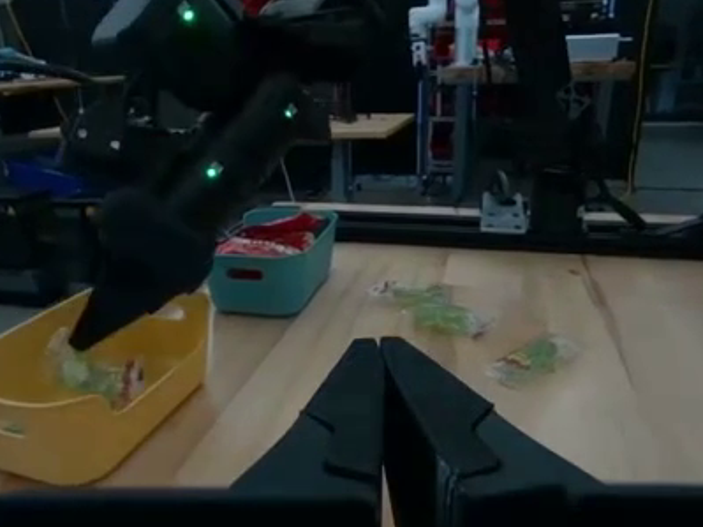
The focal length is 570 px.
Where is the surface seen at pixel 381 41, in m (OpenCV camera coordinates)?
(0.019, -0.143, 0.370)

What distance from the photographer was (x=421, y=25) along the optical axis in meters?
2.452

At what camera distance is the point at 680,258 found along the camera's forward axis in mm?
618

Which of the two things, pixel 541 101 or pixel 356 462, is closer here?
pixel 356 462

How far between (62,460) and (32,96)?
369.1 centimetres

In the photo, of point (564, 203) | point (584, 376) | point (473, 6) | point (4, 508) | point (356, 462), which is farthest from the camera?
point (473, 6)

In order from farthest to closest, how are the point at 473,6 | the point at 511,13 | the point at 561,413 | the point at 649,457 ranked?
the point at 473,6
the point at 511,13
the point at 561,413
the point at 649,457

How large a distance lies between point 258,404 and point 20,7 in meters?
4.860

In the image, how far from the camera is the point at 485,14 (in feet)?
7.694

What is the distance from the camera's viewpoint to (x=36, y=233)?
8.212 feet

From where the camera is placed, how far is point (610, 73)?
2.244 metres

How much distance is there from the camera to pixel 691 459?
31.8 centimetres

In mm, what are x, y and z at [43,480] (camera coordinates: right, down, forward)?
(-166, 117, 295)

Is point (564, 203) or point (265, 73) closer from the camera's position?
point (265, 73)

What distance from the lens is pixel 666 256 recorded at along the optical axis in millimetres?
622

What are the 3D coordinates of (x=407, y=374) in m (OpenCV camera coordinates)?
(0.008, 0.017, 0.088)

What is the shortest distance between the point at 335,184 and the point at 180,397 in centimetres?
246.0

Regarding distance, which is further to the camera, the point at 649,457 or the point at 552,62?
the point at 552,62

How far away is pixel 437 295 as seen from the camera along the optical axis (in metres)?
0.531

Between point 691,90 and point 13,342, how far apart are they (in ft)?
19.140

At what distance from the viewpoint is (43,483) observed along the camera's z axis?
298mm

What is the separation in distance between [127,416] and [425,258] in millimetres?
399

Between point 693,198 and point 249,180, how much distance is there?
3913 millimetres
